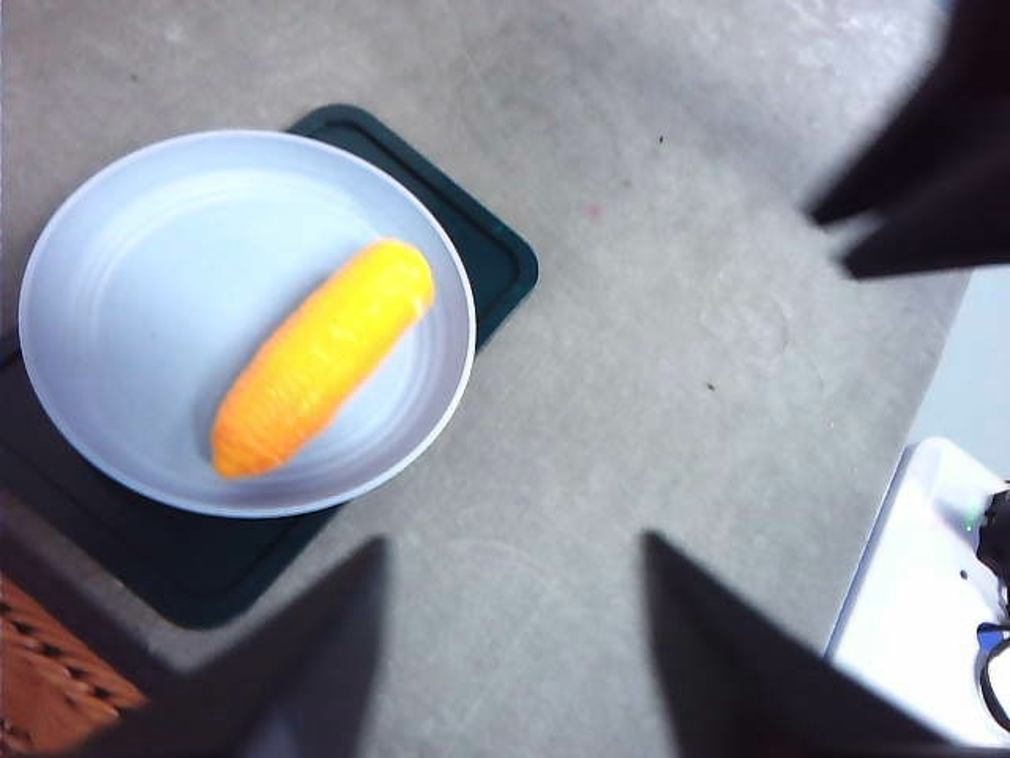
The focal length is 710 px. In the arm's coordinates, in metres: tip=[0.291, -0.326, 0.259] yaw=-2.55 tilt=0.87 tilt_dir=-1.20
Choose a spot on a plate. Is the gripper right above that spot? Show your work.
Plate: pixel (183, 251)
Spot straight below the gripper: (393, 682)
Gap right in the picture ≈ -0.123 m
Gap up in the picture ≈ 0.197 m
Picture right, in the arm's axes = (cos(yaw), sin(yaw)) = (cos(-2.55), sin(-2.55)) = (-0.830, -0.558)
Picture up, in the arm's axes = (-sin(yaw), cos(yaw)) = (0.558, -0.830)
Move = gap right × picture right + gap up × picture up = -0.123 × (-0.830, -0.558) + 0.197 × (0.558, -0.830) = (0.212, -0.095) m
New position = tip + move = (0.291, -0.326) + (0.212, -0.095) = (0.503, -0.421) m
Length of the move = √(0.212² + (-0.095)²) = 0.232 m
Lined up (within 0.02 m)? 0.232 ≥ 0.02, so no
